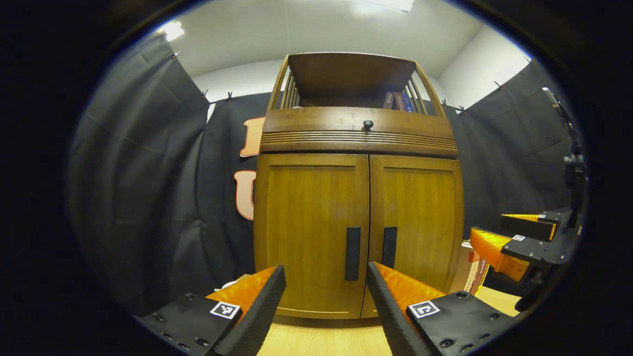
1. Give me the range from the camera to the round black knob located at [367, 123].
Estimated at 402 mm.
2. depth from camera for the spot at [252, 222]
Estimated at 890 mm.
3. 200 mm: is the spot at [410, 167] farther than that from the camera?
yes
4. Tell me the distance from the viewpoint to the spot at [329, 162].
Roughly 407 mm from the viewpoint.
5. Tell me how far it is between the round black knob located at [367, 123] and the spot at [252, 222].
It's about 813 mm.
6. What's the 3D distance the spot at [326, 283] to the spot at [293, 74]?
970 mm
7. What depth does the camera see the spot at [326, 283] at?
The camera is 350 mm from the spot at [326, 283].
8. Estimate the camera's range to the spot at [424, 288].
The spot at [424, 288] sits about 75 mm away.
